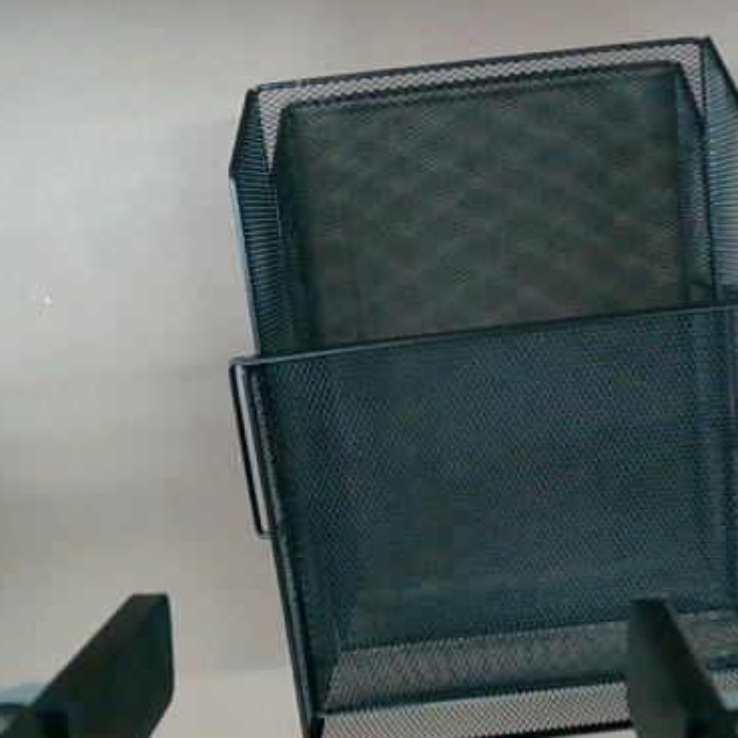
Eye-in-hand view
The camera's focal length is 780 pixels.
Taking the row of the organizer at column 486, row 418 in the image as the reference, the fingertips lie below it.
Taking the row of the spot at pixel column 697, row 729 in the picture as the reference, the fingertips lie above it.
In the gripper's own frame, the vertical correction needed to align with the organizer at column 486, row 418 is 2.9 cm down.
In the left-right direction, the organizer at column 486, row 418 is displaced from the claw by 3.1 cm to the right.
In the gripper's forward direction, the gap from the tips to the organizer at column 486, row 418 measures 32.2 cm.
